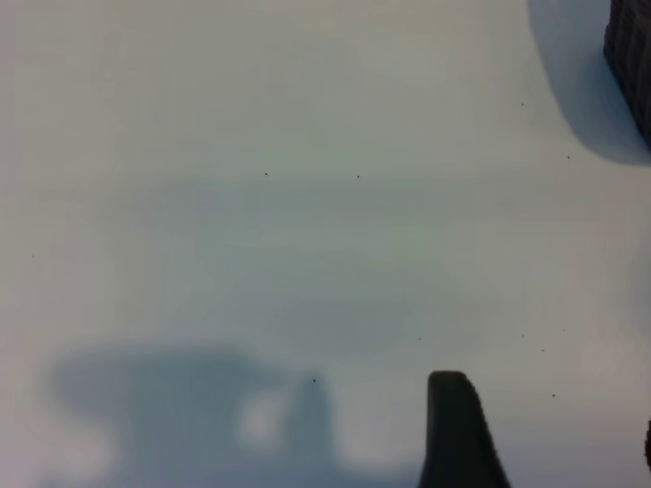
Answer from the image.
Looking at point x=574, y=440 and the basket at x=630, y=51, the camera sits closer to point x=574, y=440.
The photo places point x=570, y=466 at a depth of 0.246 m.
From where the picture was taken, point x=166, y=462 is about 0.244 m away.
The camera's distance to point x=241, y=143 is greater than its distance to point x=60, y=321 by 0.060 m.
